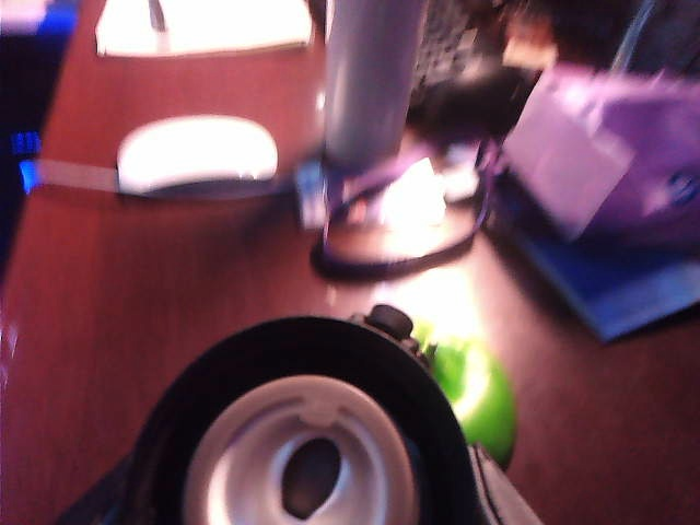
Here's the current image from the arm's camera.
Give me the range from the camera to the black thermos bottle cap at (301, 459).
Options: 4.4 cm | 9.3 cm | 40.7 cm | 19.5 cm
9.3 cm
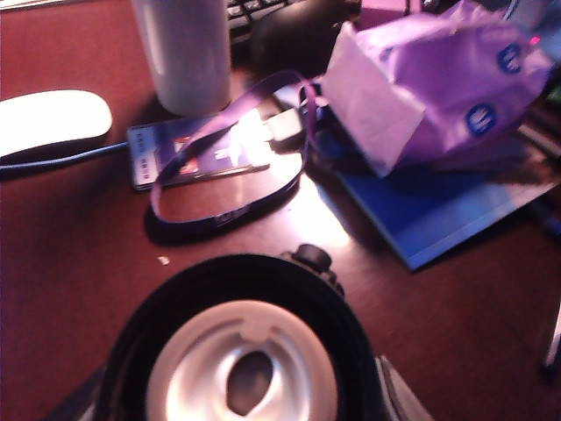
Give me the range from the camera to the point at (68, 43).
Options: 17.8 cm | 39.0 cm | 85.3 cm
39.0 cm
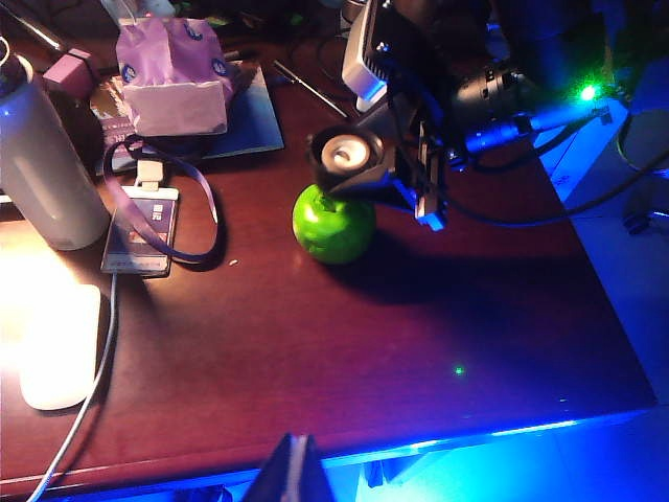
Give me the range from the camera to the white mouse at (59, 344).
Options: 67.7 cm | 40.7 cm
40.7 cm
